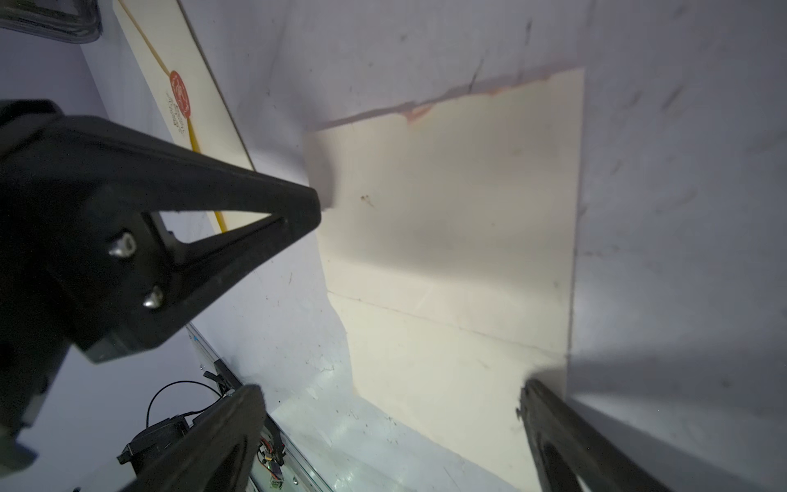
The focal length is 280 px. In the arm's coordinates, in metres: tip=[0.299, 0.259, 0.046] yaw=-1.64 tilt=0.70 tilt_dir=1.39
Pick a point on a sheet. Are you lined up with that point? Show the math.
Sheet: pixel (443, 205)
Where the gripper would land, going straight down: (438, 344)
Error right in the picture ~ -0.001 m
Error up in the picture ~ 0.057 m
Picture right, in the arm's axes = (cos(yaw), sin(yaw)) = (cos(-1.64), sin(-1.64)) = (-0.069, -0.998)
Picture up, in the arm's axes = (-sin(yaw), cos(yaw)) = (0.998, -0.069)
Move = error right * picture right + error up * picture up = -0.001 * (-0.069, -0.998) + 0.057 * (0.998, -0.069) = (0.057, -0.003) m
Target = tip + move = (0.299, 0.259) + (0.057, -0.003) = (0.356, 0.256) m
Length of the move = sqrt(0.057**2 + (-0.003)**2) = 0.057 m
Lined up (within 0.02 m)? 0.057 >= 0.02, so no
